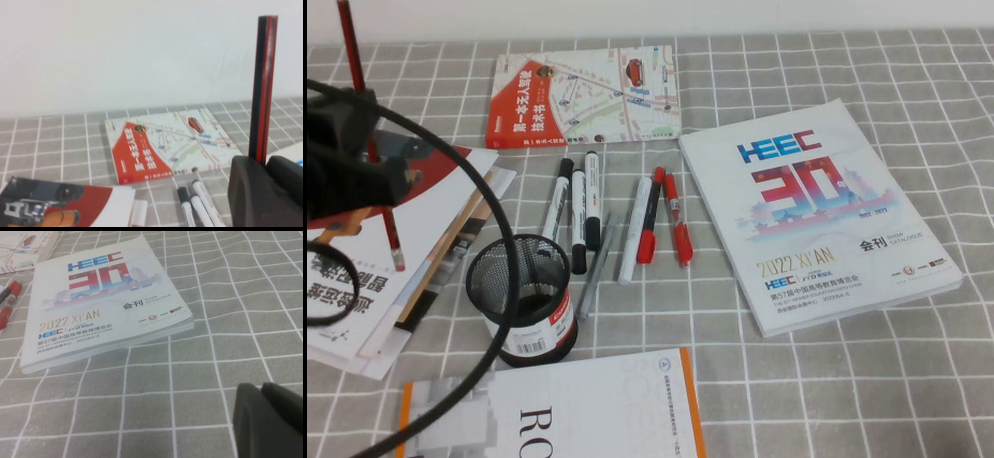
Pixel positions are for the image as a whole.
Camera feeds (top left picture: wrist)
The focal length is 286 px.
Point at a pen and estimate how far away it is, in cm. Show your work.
Pixel: (263, 90)
Opposite edges: (257, 161), (268, 15)
Span in pixels = √((268 - 257)² + (161 - 15)²) = 146 px
Actual span ≈ 5.3 cm
Distance from the camera = focal length · actual span / span in pixels = 286 · 5.3 / 146 = 10.4 cm
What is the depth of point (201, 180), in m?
0.52
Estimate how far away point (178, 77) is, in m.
0.67
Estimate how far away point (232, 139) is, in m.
0.62
